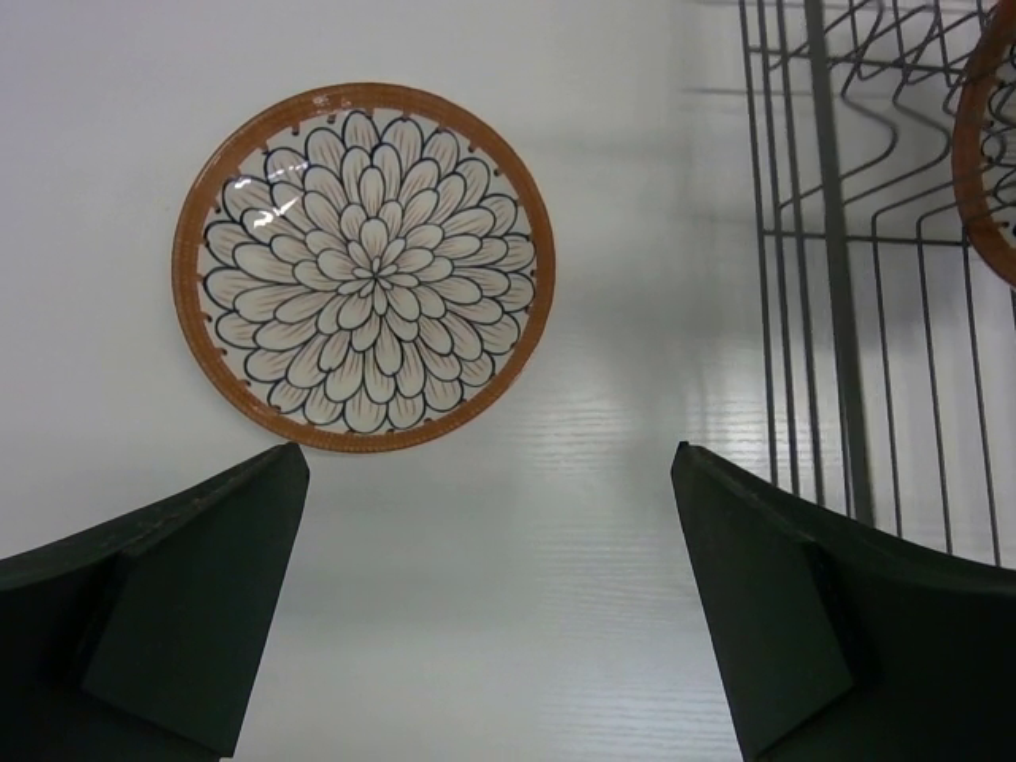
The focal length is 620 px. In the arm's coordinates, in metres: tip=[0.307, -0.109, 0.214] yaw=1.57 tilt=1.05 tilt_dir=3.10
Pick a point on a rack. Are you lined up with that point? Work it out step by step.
Rack: pixel (886, 318)
Spot straight below the gripper: (472, 478)
Error right in the picture ≈ 0.251 m
Error up in the picture ≈ 0.096 m
Picture right, in the arm's axes = (cos(yaw), sin(yaw)) = (cos(1.57), sin(1.57)) = (0.001, 1.000)
Picture up, in the arm's axes = (-sin(yaw), cos(yaw)) = (-1.000, 0.001)
Move = error right · picture right + error up · picture up = 0.251 · (0.001, 1.000) + 0.096 · (-1.000, 0.001) = (-0.096, 0.251) m
Goal = tip + move = (0.307, -0.109) + (-0.096, 0.251) = (0.211, 0.142) m
Length of the move = √((-0.096)² + 0.251²) = 0.269 m
Lined up (within 0.02 m)? 0.269 ≥ 0.02, so no
